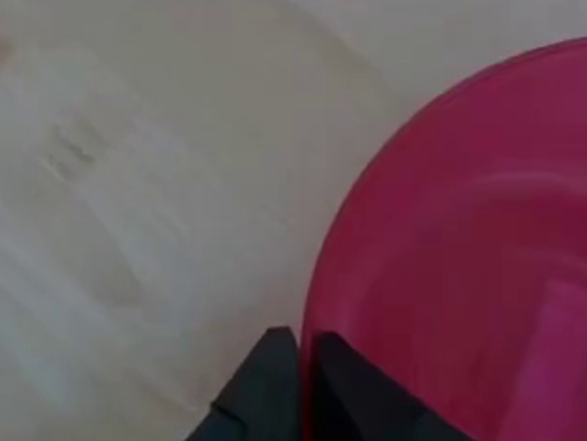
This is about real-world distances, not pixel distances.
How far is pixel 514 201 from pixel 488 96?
2.5 centimetres

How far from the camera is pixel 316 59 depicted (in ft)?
0.509

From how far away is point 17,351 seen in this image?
141 millimetres

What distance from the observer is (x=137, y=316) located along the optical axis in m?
0.144

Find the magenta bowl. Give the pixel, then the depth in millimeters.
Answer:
(571, 289), 146 millimeters

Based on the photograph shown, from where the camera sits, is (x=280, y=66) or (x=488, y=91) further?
(x=280, y=66)

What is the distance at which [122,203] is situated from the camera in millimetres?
148

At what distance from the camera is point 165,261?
14.6cm

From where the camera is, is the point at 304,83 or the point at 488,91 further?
the point at 304,83

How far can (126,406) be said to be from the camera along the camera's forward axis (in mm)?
141

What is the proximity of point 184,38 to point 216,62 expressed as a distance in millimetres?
10

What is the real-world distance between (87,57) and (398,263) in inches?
3.65

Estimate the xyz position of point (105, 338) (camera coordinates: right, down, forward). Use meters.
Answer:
(-0.046, 0.029, 0.143)

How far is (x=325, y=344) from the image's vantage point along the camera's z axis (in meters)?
0.098

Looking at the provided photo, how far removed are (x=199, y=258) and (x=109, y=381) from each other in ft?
0.121

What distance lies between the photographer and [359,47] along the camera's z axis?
0.156 m

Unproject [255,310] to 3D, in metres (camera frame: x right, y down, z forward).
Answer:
(-0.009, 0.022, 0.145)
